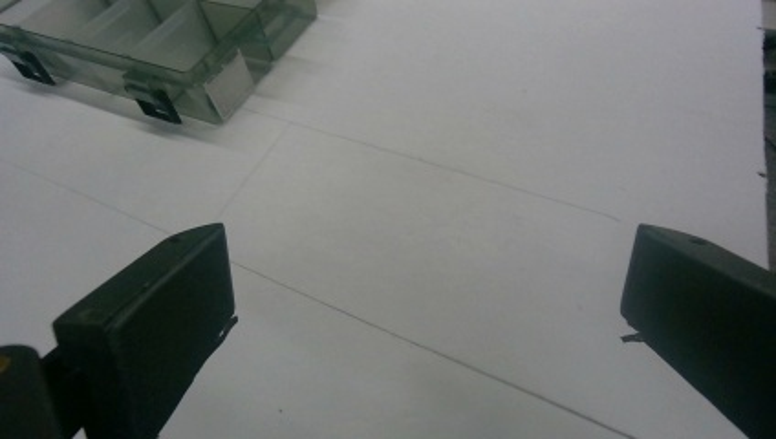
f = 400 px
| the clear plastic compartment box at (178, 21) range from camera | 0.246 meters. |
